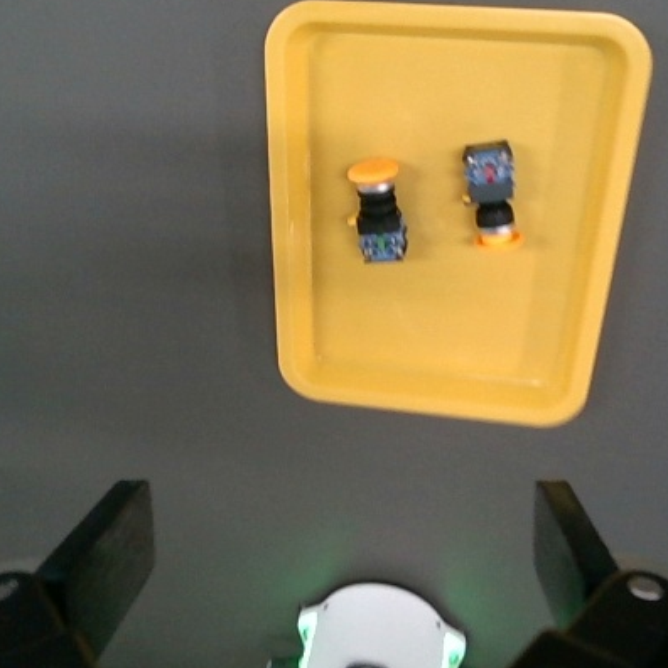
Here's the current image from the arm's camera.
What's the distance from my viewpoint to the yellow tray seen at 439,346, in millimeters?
around 578 mm
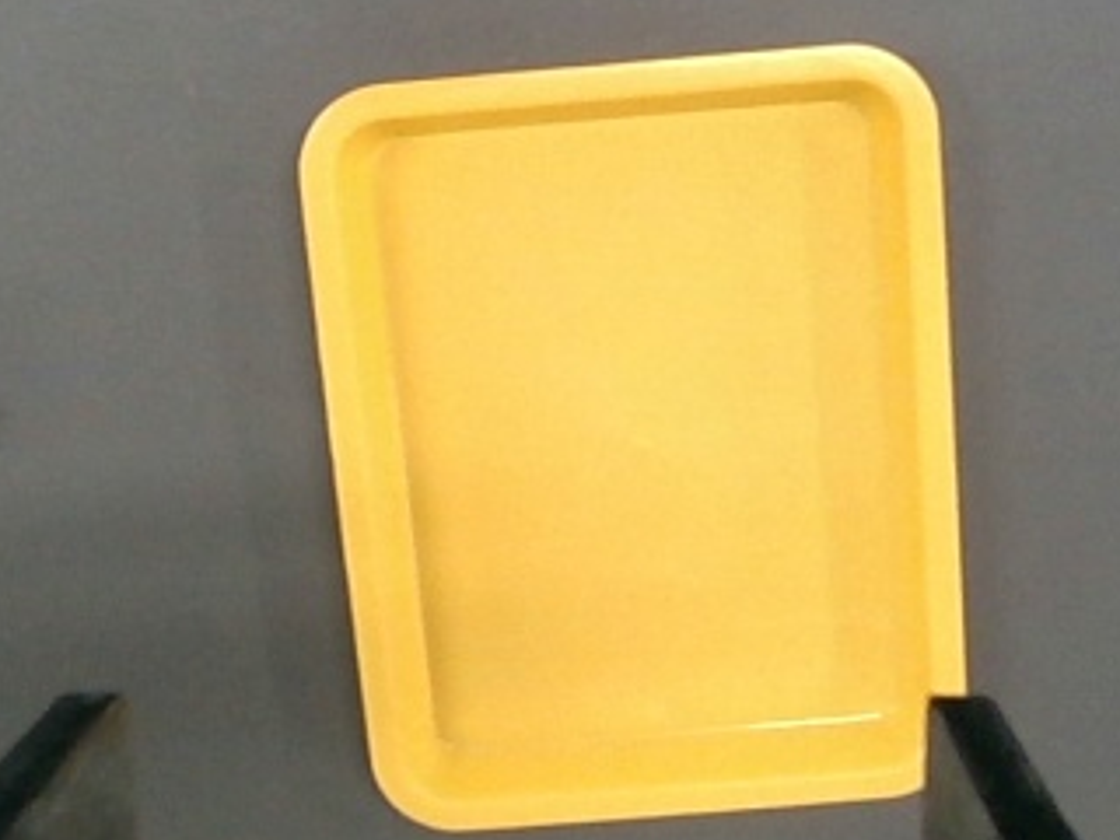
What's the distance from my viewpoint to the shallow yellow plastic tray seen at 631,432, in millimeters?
around 608 mm
